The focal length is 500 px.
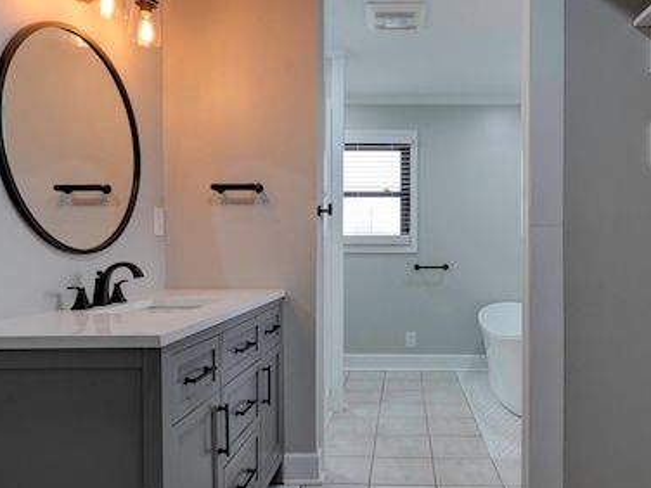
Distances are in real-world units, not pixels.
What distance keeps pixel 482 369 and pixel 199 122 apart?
3.25 meters

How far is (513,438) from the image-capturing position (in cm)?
280

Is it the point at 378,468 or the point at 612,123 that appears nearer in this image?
the point at 612,123

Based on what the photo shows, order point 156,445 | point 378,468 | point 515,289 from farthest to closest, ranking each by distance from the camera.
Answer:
1. point 515,289
2. point 378,468
3. point 156,445

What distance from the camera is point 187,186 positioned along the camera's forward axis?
2527 millimetres

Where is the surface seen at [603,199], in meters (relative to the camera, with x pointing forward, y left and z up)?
(1.52, -0.92, 0.15)

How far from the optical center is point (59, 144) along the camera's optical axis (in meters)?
1.83

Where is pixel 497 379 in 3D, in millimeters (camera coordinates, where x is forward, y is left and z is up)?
(3517, -1289, -1017)

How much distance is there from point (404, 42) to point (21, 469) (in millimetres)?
2956

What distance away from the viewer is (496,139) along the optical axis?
4423 mm

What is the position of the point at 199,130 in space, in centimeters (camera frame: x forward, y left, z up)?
(251, 58, 54)

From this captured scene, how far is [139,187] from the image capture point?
7.58 ft

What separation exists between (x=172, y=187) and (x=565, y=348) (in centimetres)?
191

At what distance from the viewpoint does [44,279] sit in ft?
5.79

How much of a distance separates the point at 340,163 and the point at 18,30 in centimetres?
198

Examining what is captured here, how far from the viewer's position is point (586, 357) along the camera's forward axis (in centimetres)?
152

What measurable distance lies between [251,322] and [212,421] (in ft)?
1.56

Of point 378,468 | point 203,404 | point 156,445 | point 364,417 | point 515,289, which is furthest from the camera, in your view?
point 515,289

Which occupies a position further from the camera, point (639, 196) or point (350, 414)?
point (350, 414)

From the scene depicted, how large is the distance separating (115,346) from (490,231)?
3763 millimetres

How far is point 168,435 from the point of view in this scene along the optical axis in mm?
1274

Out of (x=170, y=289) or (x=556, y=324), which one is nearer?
(x=556, y=324)

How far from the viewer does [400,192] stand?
179 inches
